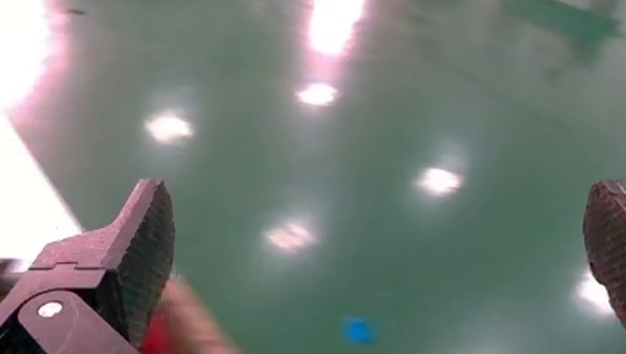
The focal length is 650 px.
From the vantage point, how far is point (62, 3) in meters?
2.663

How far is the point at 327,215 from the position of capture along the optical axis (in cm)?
177.8

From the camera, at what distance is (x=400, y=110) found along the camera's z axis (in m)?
2.377

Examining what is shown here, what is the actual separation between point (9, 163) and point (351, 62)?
1902 mm

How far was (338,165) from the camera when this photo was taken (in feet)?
6.552

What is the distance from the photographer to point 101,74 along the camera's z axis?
87.32 inches

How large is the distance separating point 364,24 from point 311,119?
40.08 inches

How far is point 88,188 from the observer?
1.706 metres

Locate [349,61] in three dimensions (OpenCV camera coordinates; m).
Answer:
(0.154, -0.477, 2.658)

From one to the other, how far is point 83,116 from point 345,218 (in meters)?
0.872

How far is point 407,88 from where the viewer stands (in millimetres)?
2534

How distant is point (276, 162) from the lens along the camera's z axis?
76.85 inches

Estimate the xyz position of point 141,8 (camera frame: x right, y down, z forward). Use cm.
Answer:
(-73.2, -72.2, 276.4)

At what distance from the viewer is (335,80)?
2492 mm

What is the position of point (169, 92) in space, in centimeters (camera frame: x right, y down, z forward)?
(-48.6, -28.7, 220.4)

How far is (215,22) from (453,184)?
1.323 meters
